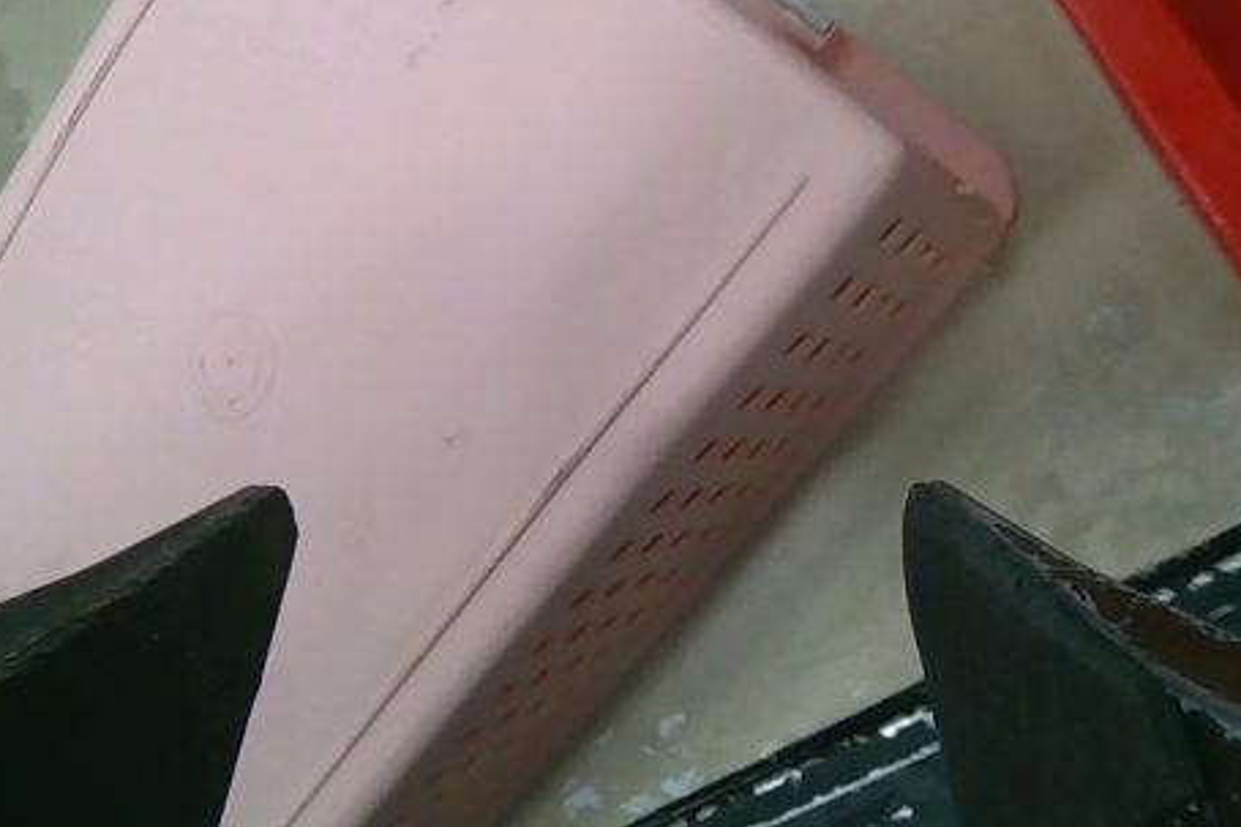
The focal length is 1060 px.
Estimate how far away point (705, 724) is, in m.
0.284
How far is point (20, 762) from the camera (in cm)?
8.3
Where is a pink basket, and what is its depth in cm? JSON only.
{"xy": [454, 208], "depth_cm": 22.3}
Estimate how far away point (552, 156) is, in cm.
21.4
